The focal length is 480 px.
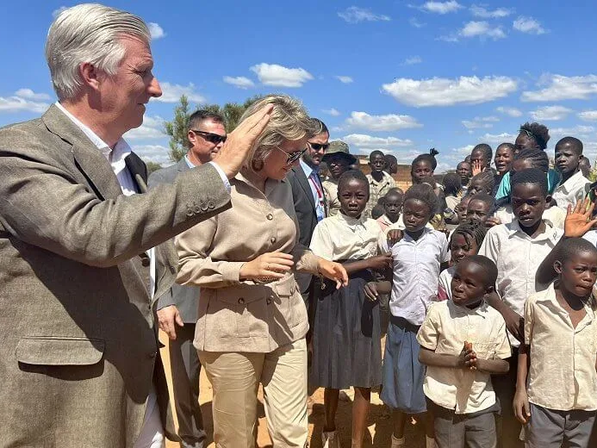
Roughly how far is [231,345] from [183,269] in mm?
407

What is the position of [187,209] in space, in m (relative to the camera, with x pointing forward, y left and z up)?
(1.19, 0.27, 0.03)

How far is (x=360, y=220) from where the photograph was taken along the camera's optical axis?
11.8ft

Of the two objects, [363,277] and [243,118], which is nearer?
[243,118]

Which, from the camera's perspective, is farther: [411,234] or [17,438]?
[411,234]

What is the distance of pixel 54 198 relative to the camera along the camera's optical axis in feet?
3.67

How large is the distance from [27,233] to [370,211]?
527 cm

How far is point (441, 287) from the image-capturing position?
3.26 meters

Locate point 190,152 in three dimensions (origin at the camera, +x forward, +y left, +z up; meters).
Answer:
(3.81, 0.84, 0.56)

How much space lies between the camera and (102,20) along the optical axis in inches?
51.5

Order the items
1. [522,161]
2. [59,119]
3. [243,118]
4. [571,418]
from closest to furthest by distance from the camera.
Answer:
[59,119]
[243,118]
[571,418]
[522,161]

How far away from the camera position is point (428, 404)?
2.75 meters

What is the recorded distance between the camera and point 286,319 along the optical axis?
234 centimetres

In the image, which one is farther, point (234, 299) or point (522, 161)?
point (522, 161)

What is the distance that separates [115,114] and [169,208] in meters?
0.43

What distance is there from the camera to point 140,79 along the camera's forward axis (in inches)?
54.7

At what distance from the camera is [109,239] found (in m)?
1.12

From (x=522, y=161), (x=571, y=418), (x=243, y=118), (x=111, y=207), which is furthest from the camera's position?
(x=522, y=161)

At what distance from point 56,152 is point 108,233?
300 millimetres

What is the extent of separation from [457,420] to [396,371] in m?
0.60

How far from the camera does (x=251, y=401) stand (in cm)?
225

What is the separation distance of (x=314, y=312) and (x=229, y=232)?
1678 mm

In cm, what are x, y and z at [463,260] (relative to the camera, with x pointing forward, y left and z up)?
(275, -96, -21)
